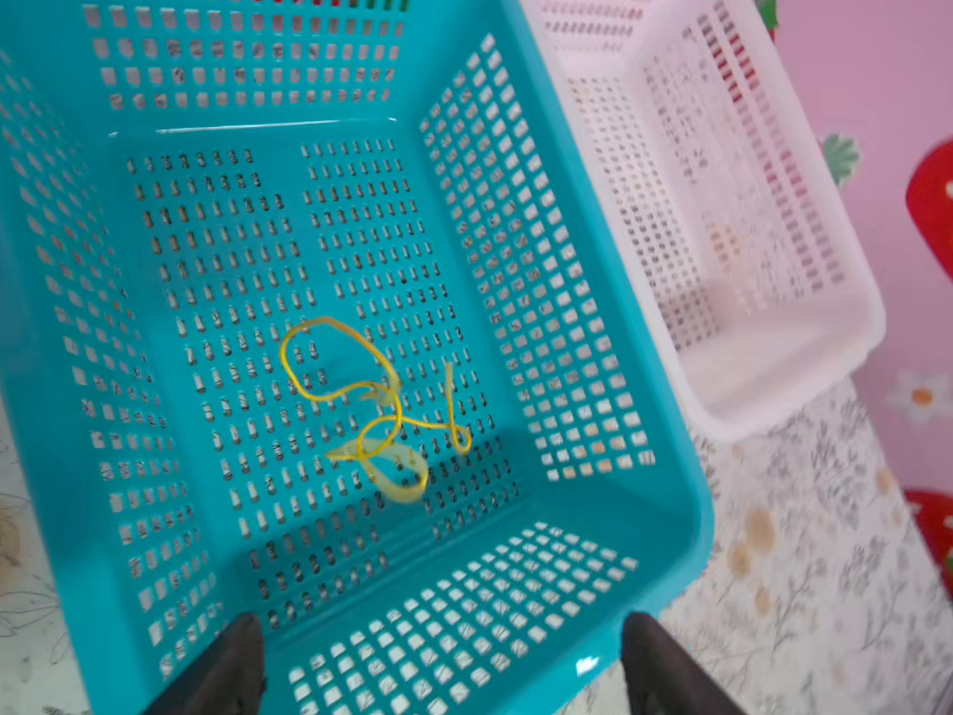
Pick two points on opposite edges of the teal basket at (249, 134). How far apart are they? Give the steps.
Real span ≈ 25.7 cm
Edges: (4, 399), (607, 230)
Span in the image = √((607 − 4)² + (399 − 230)²) = 626 px
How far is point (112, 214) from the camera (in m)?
0.245
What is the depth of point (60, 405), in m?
0.144
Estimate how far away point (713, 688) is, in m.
0.072
